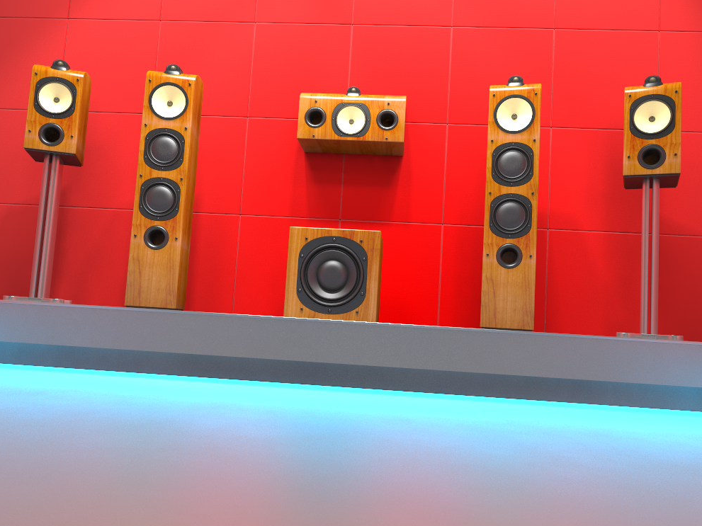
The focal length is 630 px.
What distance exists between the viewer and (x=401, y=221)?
3058 mm

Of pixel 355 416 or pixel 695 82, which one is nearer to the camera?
pixel 355 416

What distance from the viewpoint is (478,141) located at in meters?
3.07

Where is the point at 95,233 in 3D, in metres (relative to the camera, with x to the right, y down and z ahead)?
(-1.29, -0.15, 3.17)

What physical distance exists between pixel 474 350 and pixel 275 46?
75.3 inches

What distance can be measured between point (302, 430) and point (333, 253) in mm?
1135

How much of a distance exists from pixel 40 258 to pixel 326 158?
1375 millimetres

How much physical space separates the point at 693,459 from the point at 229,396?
124 centimetres

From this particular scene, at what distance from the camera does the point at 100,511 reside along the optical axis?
74 centimetres

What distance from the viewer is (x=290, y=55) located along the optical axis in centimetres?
319

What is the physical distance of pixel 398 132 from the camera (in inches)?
113

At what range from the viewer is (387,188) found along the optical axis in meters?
3.08

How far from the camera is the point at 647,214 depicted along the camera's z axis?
8.13ft

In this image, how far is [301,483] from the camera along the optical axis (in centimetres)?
92

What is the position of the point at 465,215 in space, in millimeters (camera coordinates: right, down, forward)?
(551, -229, 3038)

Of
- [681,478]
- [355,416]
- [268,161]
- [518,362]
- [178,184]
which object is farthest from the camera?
[268,161]

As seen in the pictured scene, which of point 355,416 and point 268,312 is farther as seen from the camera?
point 268,312

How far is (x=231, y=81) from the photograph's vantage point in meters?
3.20

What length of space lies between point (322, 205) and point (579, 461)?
207 cm

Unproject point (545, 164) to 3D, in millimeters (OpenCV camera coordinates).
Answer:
(936, -475, 3034)

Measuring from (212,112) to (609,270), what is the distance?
2.09m

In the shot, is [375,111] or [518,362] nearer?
[518,362]

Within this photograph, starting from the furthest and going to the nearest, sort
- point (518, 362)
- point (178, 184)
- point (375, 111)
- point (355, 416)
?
point (375, 111) > point (178, 184) > point (518, 362) > point (355, 416)
